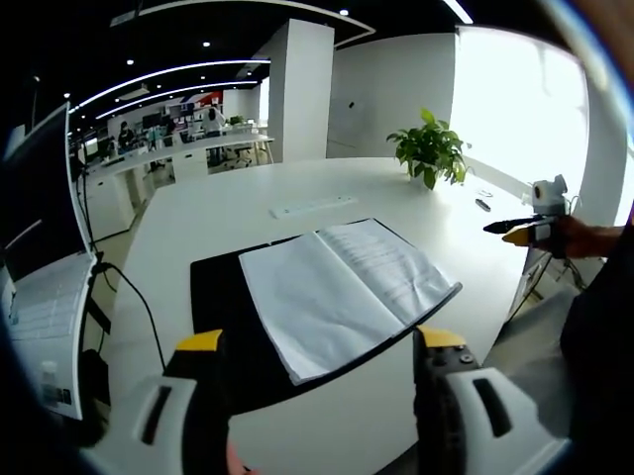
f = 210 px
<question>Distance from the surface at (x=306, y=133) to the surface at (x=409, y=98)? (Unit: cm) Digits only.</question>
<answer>156.0</answer>
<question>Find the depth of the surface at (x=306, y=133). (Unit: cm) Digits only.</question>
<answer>275.1</answer>
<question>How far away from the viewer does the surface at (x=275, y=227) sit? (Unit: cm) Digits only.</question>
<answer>52.5</answer>
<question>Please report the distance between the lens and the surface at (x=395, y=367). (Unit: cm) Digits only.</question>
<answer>23.4</answer>
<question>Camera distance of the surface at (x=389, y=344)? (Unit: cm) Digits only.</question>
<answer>26.5</answer>
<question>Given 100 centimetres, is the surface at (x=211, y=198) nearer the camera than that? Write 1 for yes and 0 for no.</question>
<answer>1</answer>
